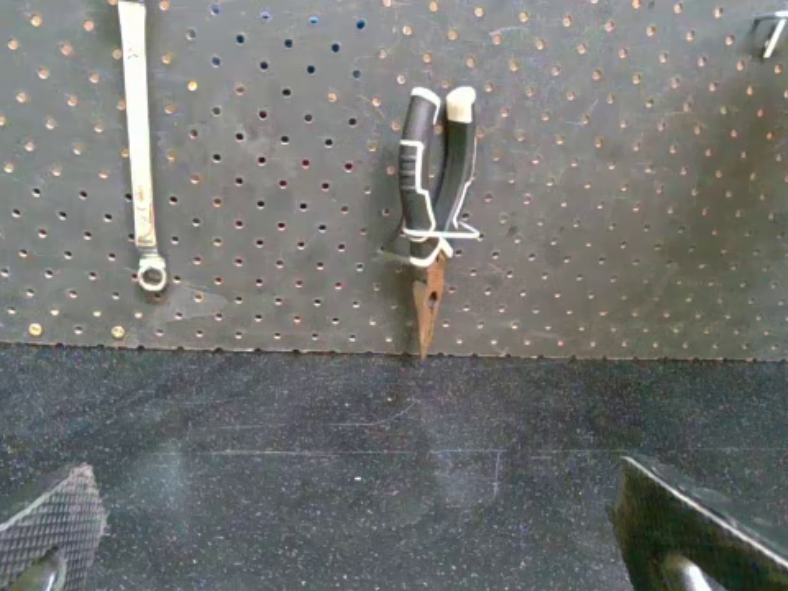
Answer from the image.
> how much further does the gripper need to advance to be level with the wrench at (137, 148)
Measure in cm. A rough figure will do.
Looks like 23cm.
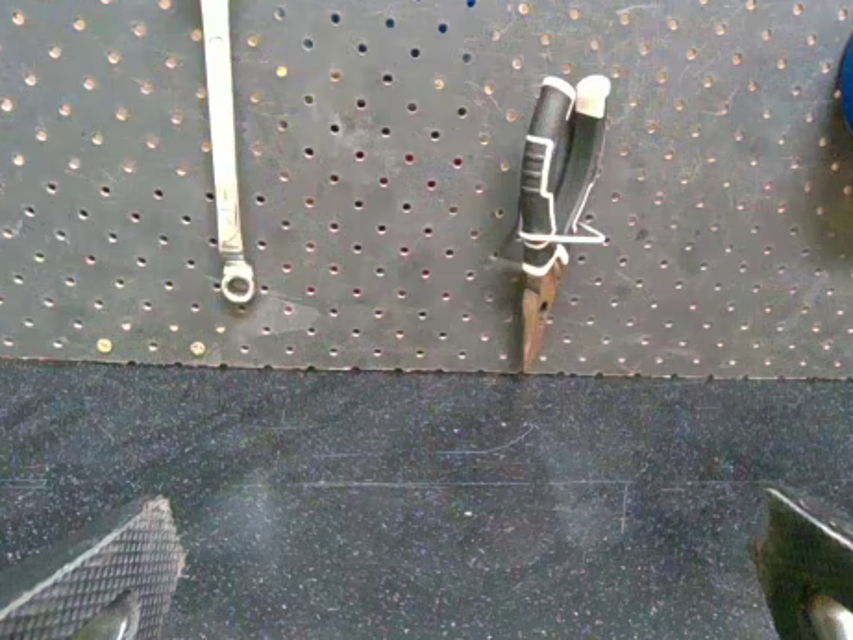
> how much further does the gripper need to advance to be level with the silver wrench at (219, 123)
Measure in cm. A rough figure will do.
Looks like 23cm.
